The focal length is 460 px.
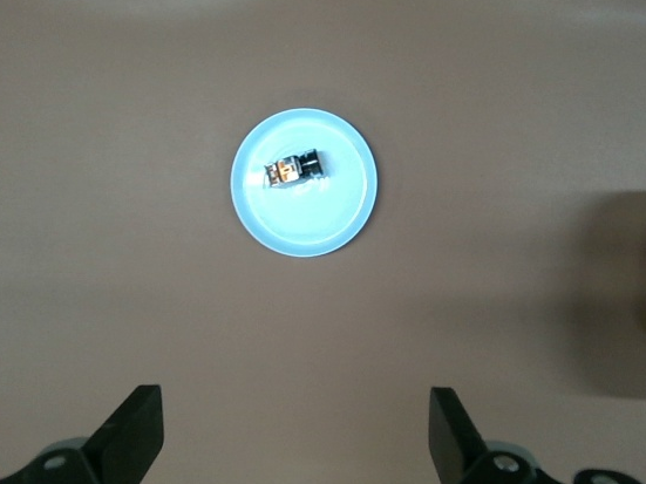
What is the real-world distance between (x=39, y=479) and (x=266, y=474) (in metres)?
0.60

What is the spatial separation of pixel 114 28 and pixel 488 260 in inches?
22.65

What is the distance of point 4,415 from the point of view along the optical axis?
67.1 cm

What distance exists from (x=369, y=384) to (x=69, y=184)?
49.3 cm

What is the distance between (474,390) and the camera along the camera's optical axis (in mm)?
585

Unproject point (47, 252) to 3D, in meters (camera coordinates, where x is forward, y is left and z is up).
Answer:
(0.640, 0.390, -0.015)

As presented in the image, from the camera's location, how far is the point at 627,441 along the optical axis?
567mm

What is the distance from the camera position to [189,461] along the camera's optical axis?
0.64 meters

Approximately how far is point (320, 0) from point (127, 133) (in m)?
0.31

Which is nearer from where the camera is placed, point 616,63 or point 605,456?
point 616,63

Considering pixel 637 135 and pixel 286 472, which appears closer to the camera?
pixel 637 135

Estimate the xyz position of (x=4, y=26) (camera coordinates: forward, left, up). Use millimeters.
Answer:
(618, 437, 296)

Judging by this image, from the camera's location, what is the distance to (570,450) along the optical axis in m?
0.58

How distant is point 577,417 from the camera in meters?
0.57

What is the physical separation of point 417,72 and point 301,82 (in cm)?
14.5

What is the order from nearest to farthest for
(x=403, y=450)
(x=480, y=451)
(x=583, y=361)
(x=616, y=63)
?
1. (x=480, y=451)
2. (x=616, y=63)
3. (x=583, y=361)
4. (x=403, y=450)

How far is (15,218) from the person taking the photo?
0.64 metres

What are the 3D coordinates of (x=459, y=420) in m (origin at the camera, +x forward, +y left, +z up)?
(0.126, -0.038, -0.050)

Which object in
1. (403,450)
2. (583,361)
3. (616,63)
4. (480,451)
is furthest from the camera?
(403,450)

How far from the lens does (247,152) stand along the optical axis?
0.58m

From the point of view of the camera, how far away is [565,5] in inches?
20.96

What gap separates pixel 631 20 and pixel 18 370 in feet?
3.06

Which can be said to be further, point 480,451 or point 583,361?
point 583,361
